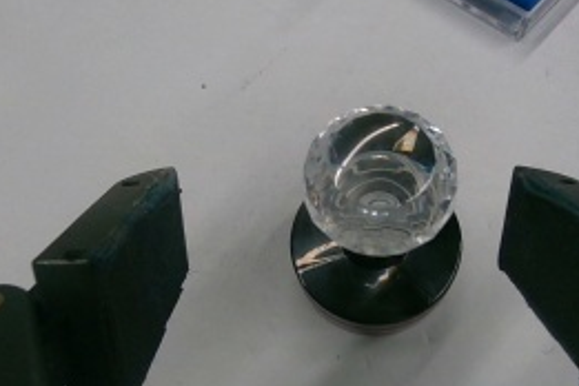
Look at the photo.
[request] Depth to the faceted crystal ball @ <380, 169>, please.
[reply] About 10.3 cm.
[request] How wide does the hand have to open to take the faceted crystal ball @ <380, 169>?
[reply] Maybe 3.1 cm.
